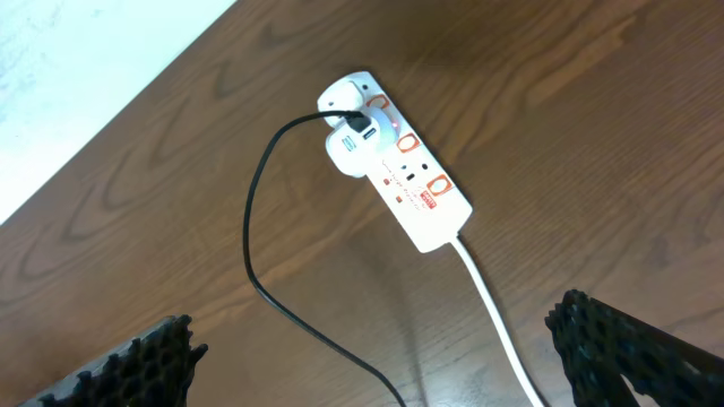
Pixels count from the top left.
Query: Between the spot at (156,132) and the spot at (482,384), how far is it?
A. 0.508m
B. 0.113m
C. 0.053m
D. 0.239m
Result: A.
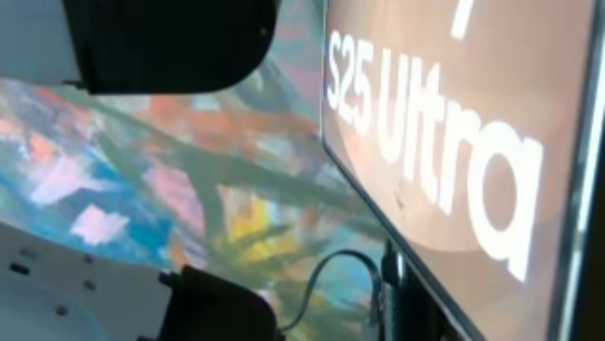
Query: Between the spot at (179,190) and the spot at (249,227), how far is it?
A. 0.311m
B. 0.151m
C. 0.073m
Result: B.
